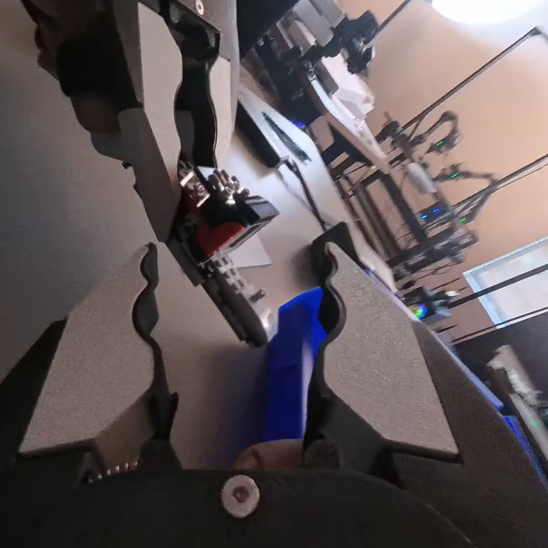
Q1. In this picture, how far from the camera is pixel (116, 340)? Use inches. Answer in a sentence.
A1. Pixel (116, 340) is at a depth of 3.1 inches.

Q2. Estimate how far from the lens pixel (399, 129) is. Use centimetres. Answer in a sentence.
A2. Looking through the camera, pixel (399, 129) is about 296.6 centimetres away.

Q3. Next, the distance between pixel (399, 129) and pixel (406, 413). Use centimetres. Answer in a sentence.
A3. In the real scene, pixel (399, 129) and pixel (406, 413) are separated by 334.2 centimetres, point to point.

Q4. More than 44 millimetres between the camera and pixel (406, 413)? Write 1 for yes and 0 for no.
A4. 1

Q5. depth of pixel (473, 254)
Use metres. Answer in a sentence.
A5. The depth of pixel (473, 254) is 3.573 metres.

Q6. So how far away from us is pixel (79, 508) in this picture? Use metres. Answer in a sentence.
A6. Pixel (79, 508) appears at a camera distance of 0.045 metres.

